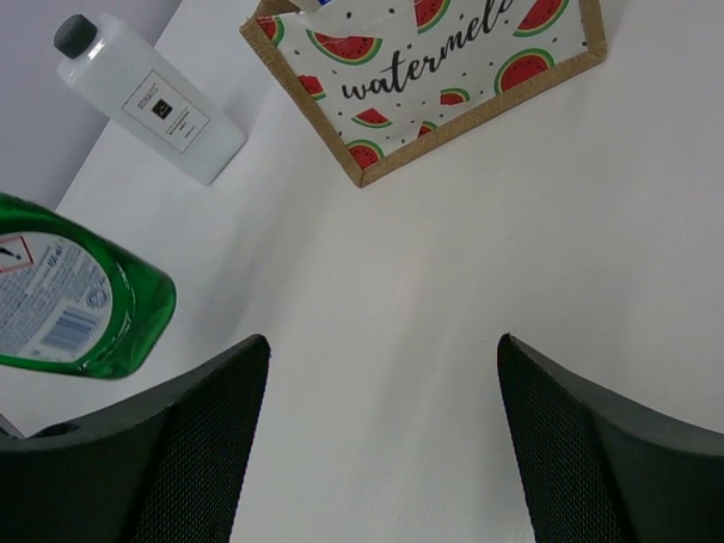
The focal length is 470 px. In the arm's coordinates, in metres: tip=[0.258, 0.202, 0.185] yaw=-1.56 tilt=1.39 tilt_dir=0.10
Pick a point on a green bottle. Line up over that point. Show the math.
Green bottle: at (86, 310)
Spot straight below the gripper: (513, 432)
Offset right in the image: about -0.211 m
Offset up in the image: about 0.064 m
Image right, in the arm's axes = (cos(yaw), sin(yaw)) = (cos(-1.56), sin(-1.56)) = (0.011, -1.000)
Image up, in the arm's axes = (-sin(yaw), cos(yaw)) = (1.000, 0.011)
Move = offset right * image right + offset up * image up = -0.211 * (0.011, -1.000) + 0.064 * (1.000, 0.011) = (0.062, 0.212) m
Target = tip + move = (0.258, 0.202) + (0.062, 0.212) = (0.320, 0.414) m
Distance to move = sqrt(0.062^2 + 0.212^2) = 0.221 m
Lined up already (within 0.02 m)? 0.221 >= 0.02, so no
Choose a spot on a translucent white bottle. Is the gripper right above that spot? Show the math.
Translucent white bottle: at (110, 66)
Spot straight below the gripper: (513, 432)
Offset right in the image: about -0.268 m
Offset up in the image: about 0.301 m
Image right, in the arm's axes = (cos(yaw), sin(yaw)) = (cos(-1.56), sin(-1.56)) = (0.011, -1.000)
Image up, in the arm's axes = (-sin(yaw), cos(yaw)) = (1.000, 0.011)
Move = offset right * image right + offset up * image up = -0.268 * (0.011, -1.000) + 0.301 * (1.000, 0.011) = (0.298, 0.271) m
Target = tip + move = (0.258, 0.202) + (0.298, 0.271) = (0.556, 0.473) m
Distance to move = sqrt(0.298^2 + 0.271^2) = 0.403 m
Lined up (within 0.02 m)? 0.403 >= 0.02, so no
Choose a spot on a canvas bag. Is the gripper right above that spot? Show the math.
Canvas bag: at (391, 78)
Spot straight below the gripper: (513, 432)
Offset right in the image: about -0.035 m
Offset up in the image: about 0.231 m
Image right, in the arm's axes = (cos(yaw), sin(yaw)) = (cos(-1.56), sin(-1.56)) = (0.011, -1.000)
Image up, in the arm's axes = (-sin(yaw), cos(yaw)) = (1.000, 0.011)
Move = offset right * image right + offset up * image up = -0.035 * (0.011, -1.000) + 0.231 * (1.000, 0.011) = (0.231, 0.038) m
Target = tip + move = (0.258, 0.202) + (0.231, 0.038) = (0.489, 0.240) m
Distance to move = sqrt(0.231^2 + 0.038^2) = 0.234 m
Lined up (within 0.02 m)? 0.234 >= 0.02, so no
